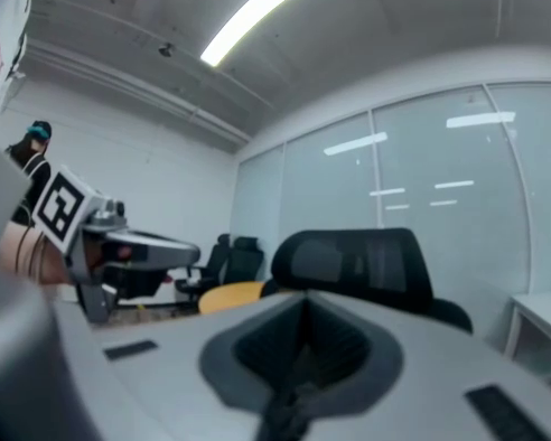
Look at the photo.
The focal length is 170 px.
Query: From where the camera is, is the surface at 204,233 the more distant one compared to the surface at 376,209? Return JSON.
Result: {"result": true}
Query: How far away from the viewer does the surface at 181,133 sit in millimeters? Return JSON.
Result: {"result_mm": 2263}
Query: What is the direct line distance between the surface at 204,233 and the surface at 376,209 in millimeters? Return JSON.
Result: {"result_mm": 2246}
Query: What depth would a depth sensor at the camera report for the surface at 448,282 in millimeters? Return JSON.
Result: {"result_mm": 685}
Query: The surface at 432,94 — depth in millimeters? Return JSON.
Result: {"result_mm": 780}
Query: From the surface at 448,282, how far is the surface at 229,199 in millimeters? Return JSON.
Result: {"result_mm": 2815}
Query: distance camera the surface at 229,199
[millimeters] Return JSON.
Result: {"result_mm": 2721}
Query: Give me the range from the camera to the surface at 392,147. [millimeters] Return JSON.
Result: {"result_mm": 1041}
